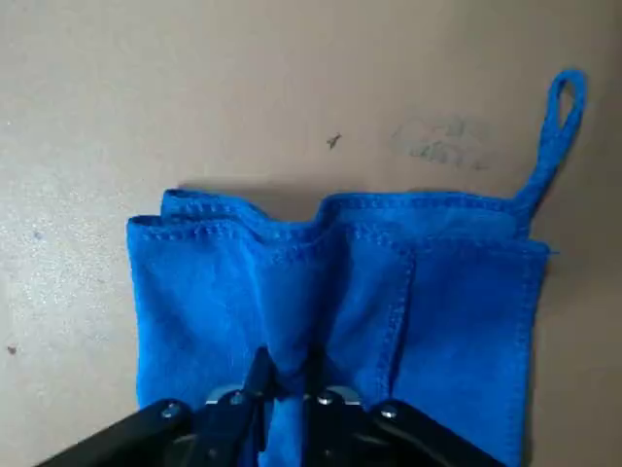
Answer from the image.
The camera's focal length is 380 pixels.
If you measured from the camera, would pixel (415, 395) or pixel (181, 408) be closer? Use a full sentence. The nearer to the camera, of pixel (415, 395) and pixel (181, 408), is pixel (181, 408).
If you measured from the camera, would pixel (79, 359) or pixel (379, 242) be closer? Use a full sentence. The nearer to the camera, of pixel (79, 359) and pixel (379, 242), is pixel (379, 242).
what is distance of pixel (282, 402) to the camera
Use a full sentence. Along the camera's viewing axis, pixel (282, 402) is 5.7 in out.
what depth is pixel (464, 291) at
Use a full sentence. The estimated depth of pixel (464, 291) from the camera is 5.7 in.
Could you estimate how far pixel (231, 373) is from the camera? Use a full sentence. Relative to the camera, pixel (231, 373) sits at a depth of 5.9 in.
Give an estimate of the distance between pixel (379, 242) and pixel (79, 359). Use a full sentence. The distance from pixel (379, 242) to pixel (79, 359) is 5.4 in.
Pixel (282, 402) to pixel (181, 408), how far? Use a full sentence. Pixel (282, 402) and pixel (181, 408) are 2.0 in apart.
